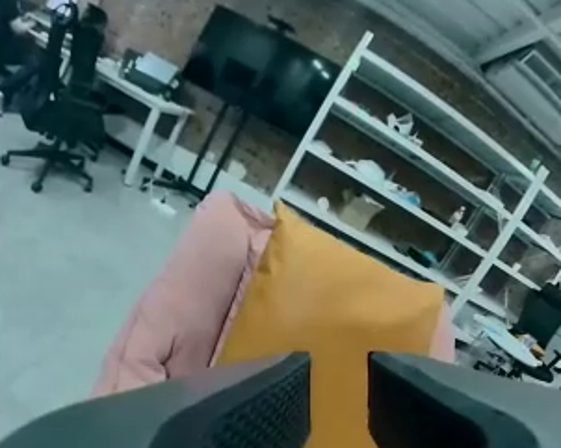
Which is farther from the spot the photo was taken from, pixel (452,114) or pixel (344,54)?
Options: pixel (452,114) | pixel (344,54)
pixel (344,54)
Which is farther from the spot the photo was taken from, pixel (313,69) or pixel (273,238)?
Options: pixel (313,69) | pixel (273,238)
pixel (313,69)
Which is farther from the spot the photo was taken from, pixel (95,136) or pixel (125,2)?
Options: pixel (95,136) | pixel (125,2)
pixel (125,2)
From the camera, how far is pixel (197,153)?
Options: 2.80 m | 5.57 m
2.80 m
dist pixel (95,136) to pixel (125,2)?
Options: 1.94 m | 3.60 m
1.94 m
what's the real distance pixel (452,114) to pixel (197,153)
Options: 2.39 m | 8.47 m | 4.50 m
2.39 m
